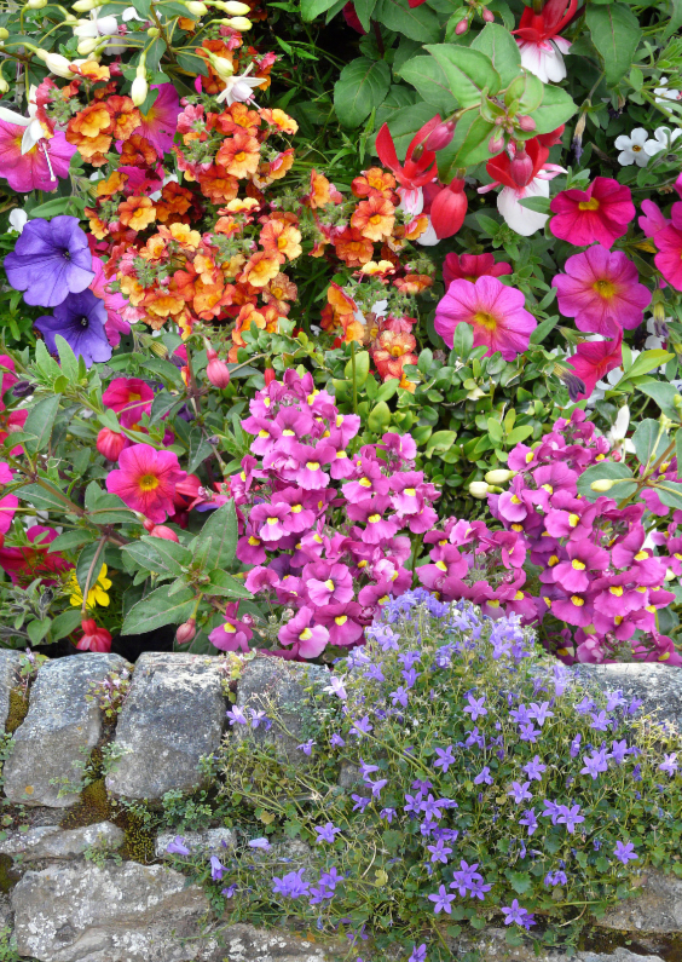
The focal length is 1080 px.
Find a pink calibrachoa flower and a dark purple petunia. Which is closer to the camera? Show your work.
Pink calibrachoa flower: pixel (486, 316), depth ≈ 61.9 cm
Dark purple petunia: pixel (79, 327), depth ≈ 72.2 cm
Compare the depths: 61.9 < 72.2
Closer to the camera: pink calibrachoa flower
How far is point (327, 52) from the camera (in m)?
0.731
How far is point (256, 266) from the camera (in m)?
0.648
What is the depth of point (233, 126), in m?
0.648
